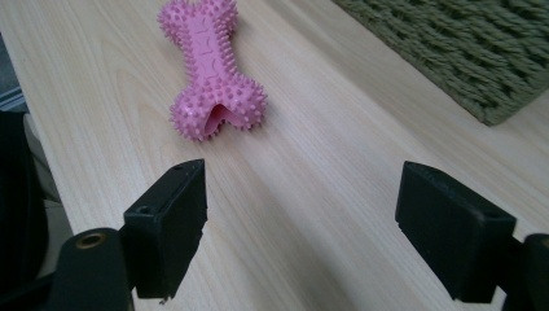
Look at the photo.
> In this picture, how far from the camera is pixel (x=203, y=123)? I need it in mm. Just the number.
163
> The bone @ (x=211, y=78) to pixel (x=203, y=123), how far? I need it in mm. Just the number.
29
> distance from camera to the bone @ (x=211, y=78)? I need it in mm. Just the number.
170
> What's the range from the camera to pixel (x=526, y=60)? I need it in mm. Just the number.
137
